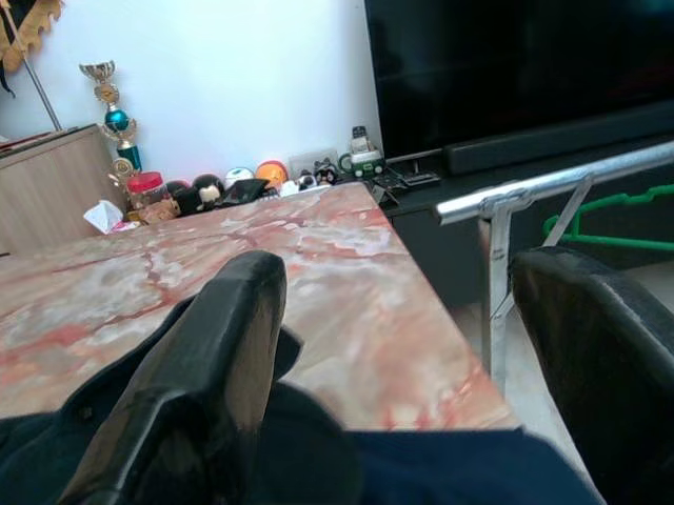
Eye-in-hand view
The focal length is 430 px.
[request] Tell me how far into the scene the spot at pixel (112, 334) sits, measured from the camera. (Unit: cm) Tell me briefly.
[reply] The depth is 45.2 centimetres.
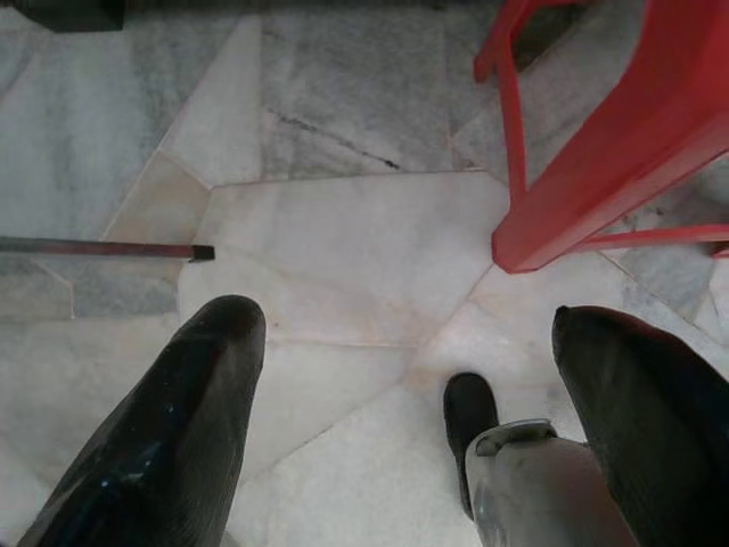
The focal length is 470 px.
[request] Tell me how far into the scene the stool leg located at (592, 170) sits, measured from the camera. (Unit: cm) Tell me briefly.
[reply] The depth is 35.2 centimetres.
